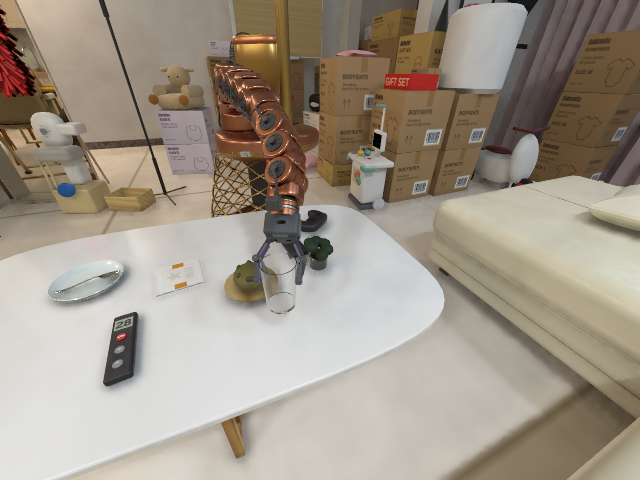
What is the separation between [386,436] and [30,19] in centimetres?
500.8

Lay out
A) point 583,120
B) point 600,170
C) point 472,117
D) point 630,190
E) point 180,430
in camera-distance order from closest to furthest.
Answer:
point 180,430
point 630,190
point 472,117
point 583,120
point 600,170

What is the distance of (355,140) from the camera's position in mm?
2364

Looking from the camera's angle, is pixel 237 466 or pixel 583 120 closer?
pixel 237 466

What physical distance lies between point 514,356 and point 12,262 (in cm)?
175.5

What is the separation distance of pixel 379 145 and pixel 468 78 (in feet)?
2.69

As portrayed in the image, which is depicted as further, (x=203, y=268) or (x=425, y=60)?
(x=425, y=60)

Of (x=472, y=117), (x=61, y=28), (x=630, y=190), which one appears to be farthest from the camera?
(x=61, y=28)

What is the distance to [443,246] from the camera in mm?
1295

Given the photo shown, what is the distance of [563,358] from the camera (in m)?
0.90

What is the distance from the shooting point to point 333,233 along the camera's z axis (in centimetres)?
94.3

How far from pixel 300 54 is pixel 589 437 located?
14.454 ft

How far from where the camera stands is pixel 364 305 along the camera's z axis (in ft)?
2.13

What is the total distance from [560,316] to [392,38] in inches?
137.40

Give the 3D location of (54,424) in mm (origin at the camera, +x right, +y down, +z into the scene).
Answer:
(-436, 303, 420)

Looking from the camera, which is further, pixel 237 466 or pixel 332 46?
pixel 332 46

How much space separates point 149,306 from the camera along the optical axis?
2.085 feet

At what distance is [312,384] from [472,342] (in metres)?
0.87

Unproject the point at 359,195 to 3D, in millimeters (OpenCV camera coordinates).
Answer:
(316, -356, 2045)

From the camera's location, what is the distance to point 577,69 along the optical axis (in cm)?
225.2

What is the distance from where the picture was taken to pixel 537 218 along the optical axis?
109.1 cm

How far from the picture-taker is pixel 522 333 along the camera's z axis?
3.604ft

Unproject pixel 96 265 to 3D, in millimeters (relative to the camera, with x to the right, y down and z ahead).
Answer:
(-657, 75, 752)
